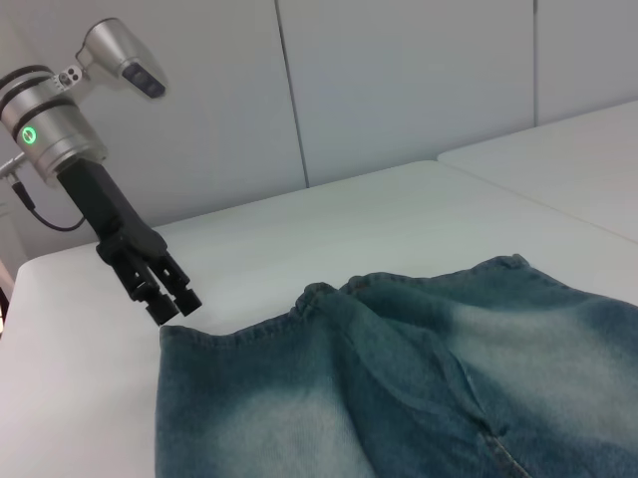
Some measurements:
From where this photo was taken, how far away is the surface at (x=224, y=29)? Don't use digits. seven hundred sixty-three millimetres
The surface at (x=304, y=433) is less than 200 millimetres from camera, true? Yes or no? no
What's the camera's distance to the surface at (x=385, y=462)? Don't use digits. three hundred sixty-seven millimetres
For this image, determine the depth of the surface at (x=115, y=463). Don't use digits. four hundred eight millimetres
